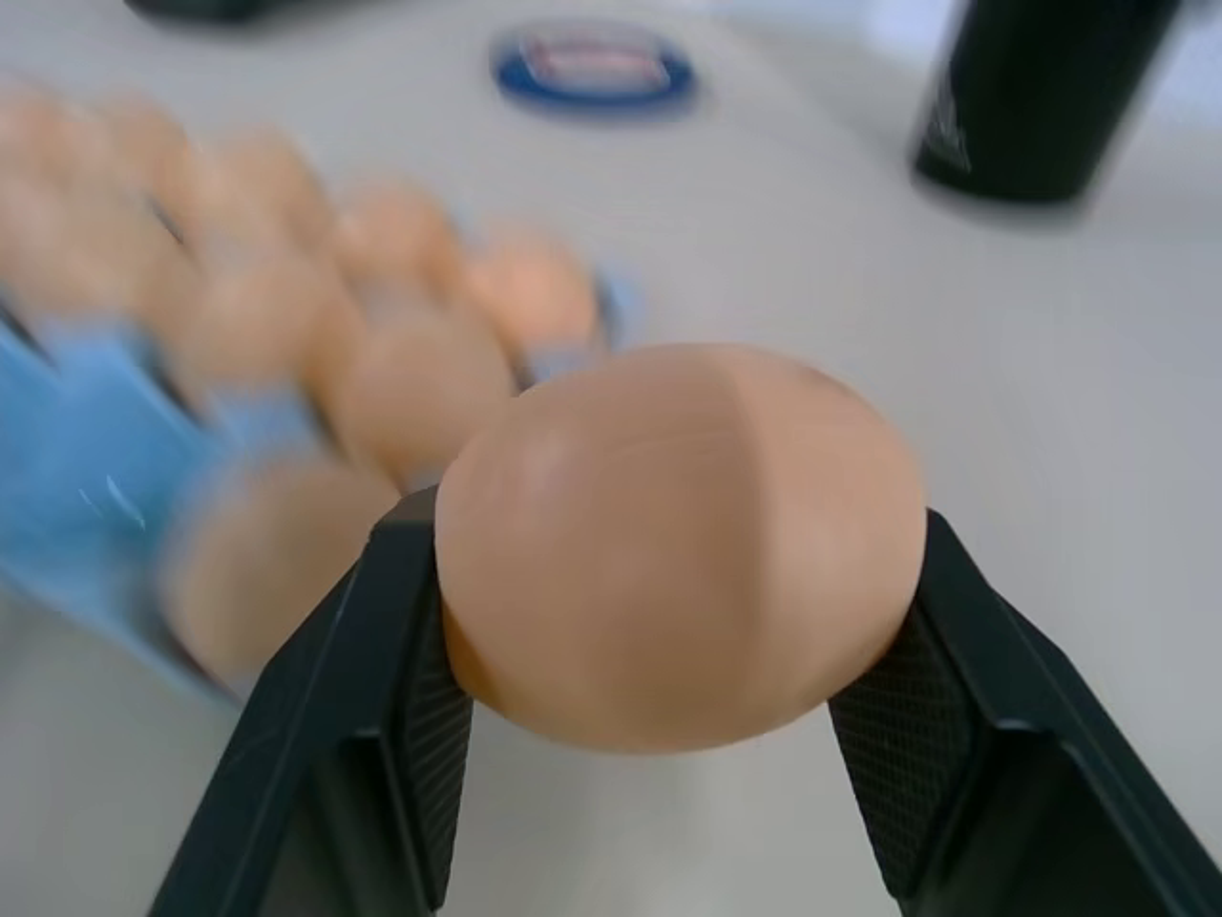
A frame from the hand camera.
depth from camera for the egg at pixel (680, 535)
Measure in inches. Roughly 2.5 in.
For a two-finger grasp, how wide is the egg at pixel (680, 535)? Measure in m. I'd say 0.045 m.
